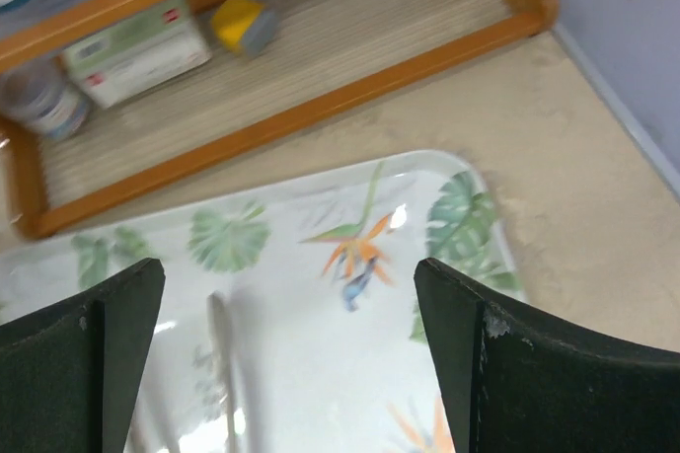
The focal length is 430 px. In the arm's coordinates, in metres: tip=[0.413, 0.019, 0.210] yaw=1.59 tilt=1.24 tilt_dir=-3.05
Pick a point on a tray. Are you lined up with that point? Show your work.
Tray: pixel (310, 245)
Where the gripper would land if lowered vertically: (344, 324)
Error right in the image ~ -0.025 m
Error up in the image ~ 0.062 m
Image right, in the arm's axes = (cos(yaw), sin(yaw)) = (cos(1.59), sin(1.59)) = (-0.019, 1.000)
Image up, in the arm's axes = (-sin(yaw), cos(yaw)) = (-1.000, -0.019)
Move = error right * image right + error up * image up = -0.025 * (-0.019, 1.000) + 0.062 * (-1.000, -0.019) = (-0.062, -0.026) m
New position = tip + move = (0.413, 0.019) + (-0.062, -0.026) = (0.351, -0.007) m
Length of the move = sqrt((-0.062)**2 + (-0.026)**2) = 0.067 m
Lined up (within 0.02 m)? 0.067 >= 0.02, so no
